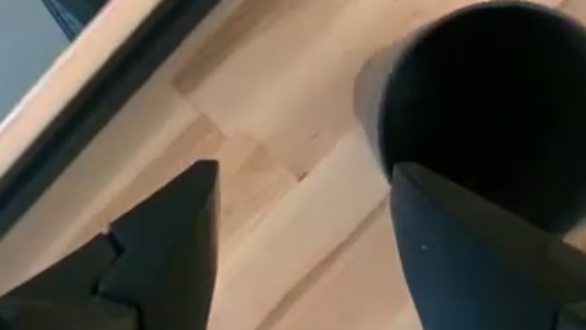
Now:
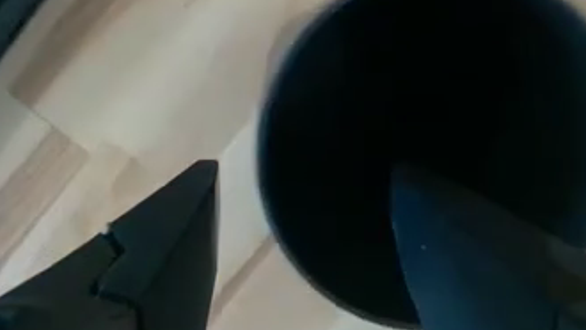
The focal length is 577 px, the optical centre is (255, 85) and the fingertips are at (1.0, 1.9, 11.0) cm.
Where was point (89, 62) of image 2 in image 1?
[236, 65]
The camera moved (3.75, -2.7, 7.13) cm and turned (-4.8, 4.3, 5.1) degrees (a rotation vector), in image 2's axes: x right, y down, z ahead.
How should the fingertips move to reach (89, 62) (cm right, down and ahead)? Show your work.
In image 1: (236, 65)
Lens distortion: small
With the camera's turn undone = (236, 65) rotated by (4.8, -4.3, -5.1) degrees = (188, 20)
Parallax in x = 188 - 89 = 99 px
Pixels from centre = 188 - 255 = -67 px
Depth = (focal length * move right - pixels from centre * move ahead) / parallax = (577 * 3.75 - (-67) * 7.13) / 99 = (2163.75 - (-477.71)) / 99 = 2641.46 / 99 = 26.7 cm
Right of the camera = (x - centre x) * depth / focal length = (89 - 255) * 26.7 / 577 = -7.7 cm
Down from the camera = (y - centre y) * depth / focal length = (62 - 85) * 26.7 / 577 = -1.1 cm
Offset = (right, down, depth) - fingertips = (-7.7, -1.1, 26.7) - (1.0, 1.9, 11.0) = (-8.7, -3.0, 15.7) cm
Between the fingers? no
